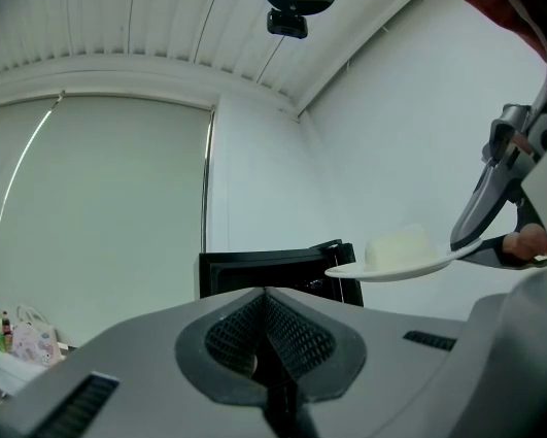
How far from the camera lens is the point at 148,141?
0.968 m

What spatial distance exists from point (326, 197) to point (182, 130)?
58.22 inches

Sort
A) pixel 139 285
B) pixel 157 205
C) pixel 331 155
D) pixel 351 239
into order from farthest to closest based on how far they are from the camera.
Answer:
pixel 331 155 > pixel 351 239 > pixel 157 205 > pixel 139 285

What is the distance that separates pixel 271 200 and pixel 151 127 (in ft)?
4.085

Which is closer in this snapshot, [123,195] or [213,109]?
[123,195]

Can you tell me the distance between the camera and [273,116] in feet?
4.830

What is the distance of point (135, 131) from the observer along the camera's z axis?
91.7 centimetres

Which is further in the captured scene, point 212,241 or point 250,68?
point 250,68

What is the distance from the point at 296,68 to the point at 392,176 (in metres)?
1.525

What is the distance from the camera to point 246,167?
110.3 cm

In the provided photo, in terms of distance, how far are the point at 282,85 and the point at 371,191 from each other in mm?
1576

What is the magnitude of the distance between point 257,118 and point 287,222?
1.057 meters

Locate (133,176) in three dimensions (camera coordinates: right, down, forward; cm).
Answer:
(-102.2, -30.1, 86.2)

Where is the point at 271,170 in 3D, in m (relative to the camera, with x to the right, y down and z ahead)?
(-0.014, -0.392, 1.216)

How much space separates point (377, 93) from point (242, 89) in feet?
4.603

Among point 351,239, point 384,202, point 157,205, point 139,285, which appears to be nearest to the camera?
point 139,285

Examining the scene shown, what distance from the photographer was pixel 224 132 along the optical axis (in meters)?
1.214

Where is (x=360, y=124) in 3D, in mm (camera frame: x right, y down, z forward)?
(898, -955, 1325)

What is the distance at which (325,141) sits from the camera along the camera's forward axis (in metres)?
1.731

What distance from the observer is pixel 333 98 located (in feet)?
4.781

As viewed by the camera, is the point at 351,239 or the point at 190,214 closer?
the point at 190,214

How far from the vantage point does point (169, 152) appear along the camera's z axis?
41.16 inches

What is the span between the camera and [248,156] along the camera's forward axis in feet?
3.762
